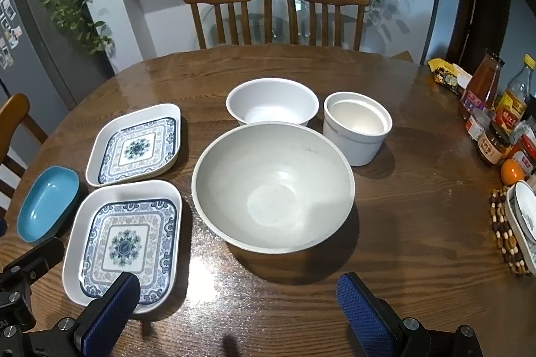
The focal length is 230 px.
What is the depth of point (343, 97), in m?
0.248
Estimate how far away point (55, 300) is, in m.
0.205
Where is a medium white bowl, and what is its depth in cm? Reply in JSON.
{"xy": [267, 98], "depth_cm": 31.1}
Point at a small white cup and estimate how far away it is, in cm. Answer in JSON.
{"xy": [356, 123], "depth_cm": 25.2}
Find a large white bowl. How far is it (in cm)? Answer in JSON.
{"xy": [274, 188], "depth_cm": 24.7}
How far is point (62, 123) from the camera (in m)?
0.425
